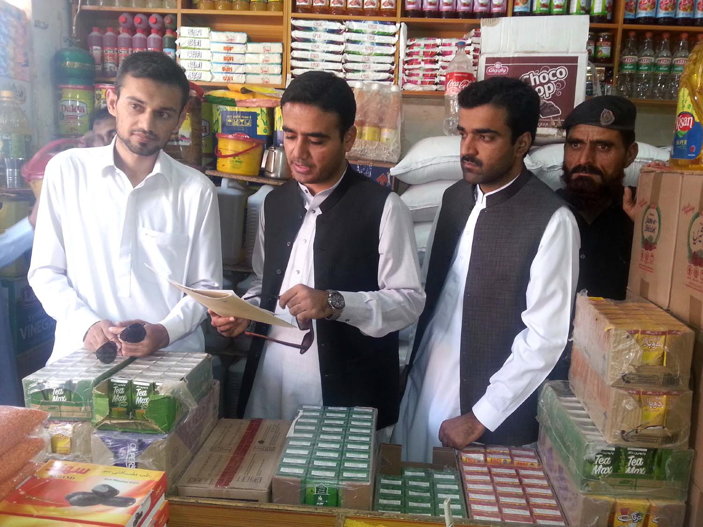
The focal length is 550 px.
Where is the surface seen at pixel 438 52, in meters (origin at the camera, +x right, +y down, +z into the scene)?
(0.50, -1.22, 3.14)

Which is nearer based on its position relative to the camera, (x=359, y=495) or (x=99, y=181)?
(x=359, y=495)

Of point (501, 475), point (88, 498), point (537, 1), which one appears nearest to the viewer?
point (88, 498)

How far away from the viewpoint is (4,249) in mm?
1948

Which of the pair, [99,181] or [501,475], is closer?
[501,475]

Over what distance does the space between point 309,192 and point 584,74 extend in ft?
4.66

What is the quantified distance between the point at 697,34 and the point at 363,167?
84.6 inches

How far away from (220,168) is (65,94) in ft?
3.67

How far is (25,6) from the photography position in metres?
3.00

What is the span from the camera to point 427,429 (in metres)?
1.70

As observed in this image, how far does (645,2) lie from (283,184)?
2537 millimetres

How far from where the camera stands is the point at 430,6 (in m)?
3.07

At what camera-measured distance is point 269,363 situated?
1.66 meters

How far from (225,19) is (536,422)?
2.92 metres

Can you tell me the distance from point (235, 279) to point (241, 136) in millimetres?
738

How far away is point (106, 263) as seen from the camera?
4.96ft

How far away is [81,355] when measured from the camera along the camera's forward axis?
1.11 m

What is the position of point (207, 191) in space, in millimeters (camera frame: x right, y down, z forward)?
(-425, -212, 1613)

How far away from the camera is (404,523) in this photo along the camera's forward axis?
35.1 inches

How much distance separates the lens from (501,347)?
1.55 meters

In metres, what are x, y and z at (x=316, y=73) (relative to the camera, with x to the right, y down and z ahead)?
(-0.10, -0.53, 1.53)

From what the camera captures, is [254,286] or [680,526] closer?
[680,526]

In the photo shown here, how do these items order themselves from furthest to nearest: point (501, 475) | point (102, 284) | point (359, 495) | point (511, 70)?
point (511, 70), point (102, 284), point (501, 475), point (359, 495)
